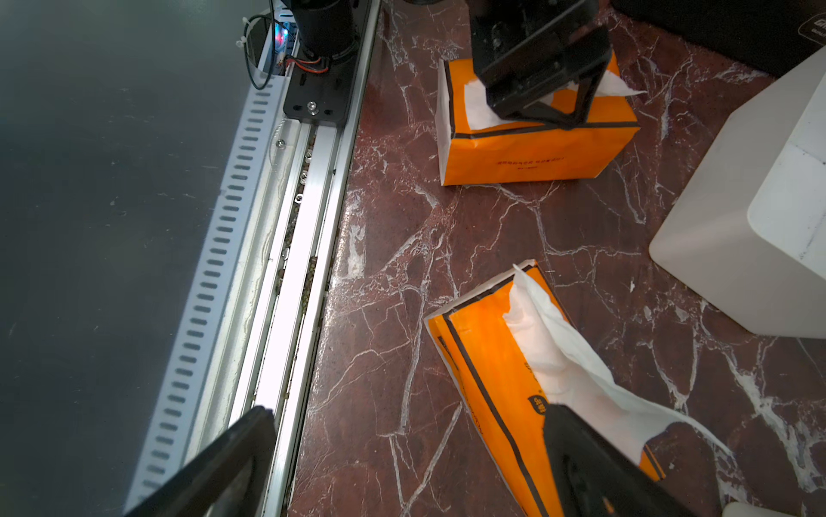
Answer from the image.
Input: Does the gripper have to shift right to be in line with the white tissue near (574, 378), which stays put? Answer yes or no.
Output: yes
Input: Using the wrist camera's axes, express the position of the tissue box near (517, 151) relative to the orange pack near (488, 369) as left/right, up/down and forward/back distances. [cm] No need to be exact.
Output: right by 4cm / up by 16cm / forward by 6cm
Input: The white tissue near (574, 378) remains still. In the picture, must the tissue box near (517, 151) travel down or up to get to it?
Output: down
